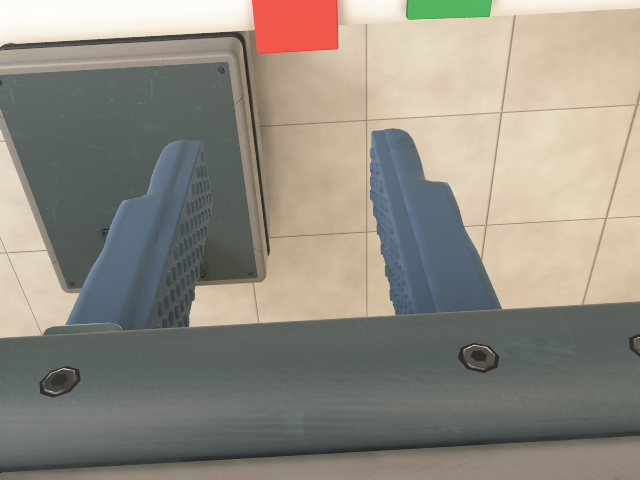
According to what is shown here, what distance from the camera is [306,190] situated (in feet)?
4.649

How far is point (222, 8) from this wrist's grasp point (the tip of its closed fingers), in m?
0.188

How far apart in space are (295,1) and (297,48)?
2.4cm

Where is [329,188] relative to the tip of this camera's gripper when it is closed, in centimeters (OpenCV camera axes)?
(3.1, -10.2, 125.4)

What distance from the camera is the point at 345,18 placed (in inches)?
12.76

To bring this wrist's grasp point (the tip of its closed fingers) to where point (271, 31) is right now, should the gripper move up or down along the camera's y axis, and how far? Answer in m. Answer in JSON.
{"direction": "up", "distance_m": 0.091}

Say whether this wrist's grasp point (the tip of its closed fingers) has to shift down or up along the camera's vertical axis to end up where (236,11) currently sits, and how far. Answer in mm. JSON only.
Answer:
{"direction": "up", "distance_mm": 101}

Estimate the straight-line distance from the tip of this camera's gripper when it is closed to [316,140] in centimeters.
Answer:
119.9

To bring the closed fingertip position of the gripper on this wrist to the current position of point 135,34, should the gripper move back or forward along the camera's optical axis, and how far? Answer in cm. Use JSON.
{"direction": "forward", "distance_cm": 16.6}

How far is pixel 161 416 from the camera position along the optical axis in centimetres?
6.7

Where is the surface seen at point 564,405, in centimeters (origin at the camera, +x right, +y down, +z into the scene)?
(2.7, 1.8, 6.6)

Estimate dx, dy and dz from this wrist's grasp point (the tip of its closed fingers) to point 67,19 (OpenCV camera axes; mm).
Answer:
(-125, -97, 153)

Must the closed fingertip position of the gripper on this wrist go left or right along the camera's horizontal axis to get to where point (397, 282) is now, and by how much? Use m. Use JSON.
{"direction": "right", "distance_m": 0.024}

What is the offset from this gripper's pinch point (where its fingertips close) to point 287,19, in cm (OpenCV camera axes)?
(-0.9, -9.6, 15.0)

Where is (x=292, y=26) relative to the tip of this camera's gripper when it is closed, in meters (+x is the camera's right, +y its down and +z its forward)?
(-0.006, -0.093, 0.152)

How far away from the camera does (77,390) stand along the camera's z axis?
7.1 centimetres

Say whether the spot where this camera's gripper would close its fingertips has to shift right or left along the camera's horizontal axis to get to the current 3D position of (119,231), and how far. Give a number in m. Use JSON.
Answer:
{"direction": "left", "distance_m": 0.032}

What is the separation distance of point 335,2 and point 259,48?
0.047 meters

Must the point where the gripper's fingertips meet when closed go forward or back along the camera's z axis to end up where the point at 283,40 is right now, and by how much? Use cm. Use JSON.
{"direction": "forward", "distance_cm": 15.6}

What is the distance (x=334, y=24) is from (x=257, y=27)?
4.1 centimetres
